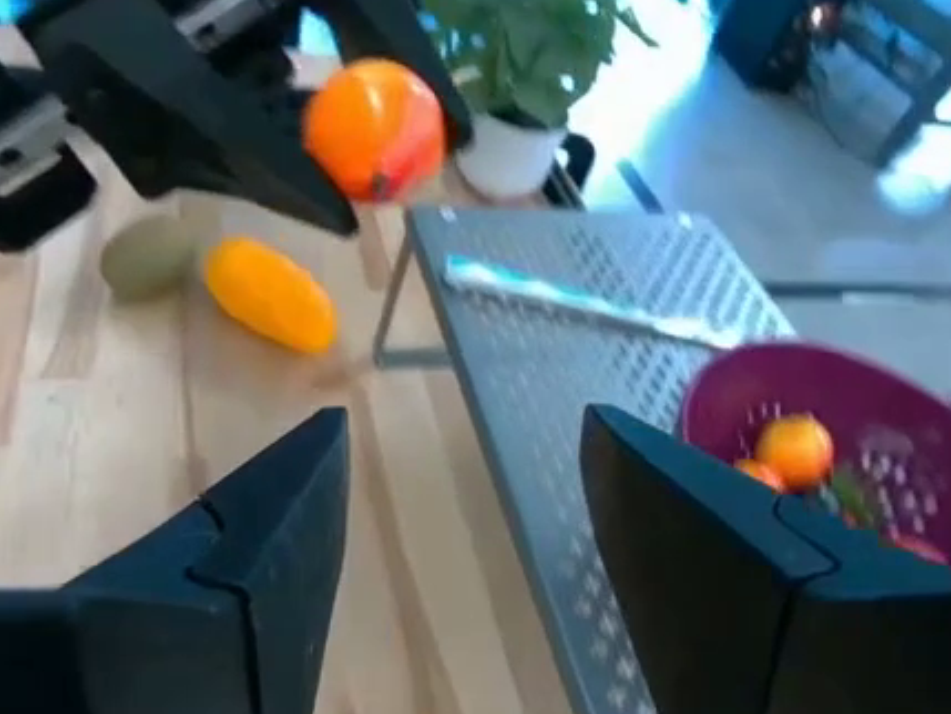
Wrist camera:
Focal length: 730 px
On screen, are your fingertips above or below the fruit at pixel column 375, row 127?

Below.

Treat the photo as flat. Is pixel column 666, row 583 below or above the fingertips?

Below.

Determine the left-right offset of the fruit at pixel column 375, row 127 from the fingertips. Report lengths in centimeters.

Left 1.8cm.

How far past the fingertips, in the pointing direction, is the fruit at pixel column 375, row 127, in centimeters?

About 5.4cm.

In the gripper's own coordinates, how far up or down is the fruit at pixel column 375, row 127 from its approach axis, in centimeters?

Up 4.1cm.

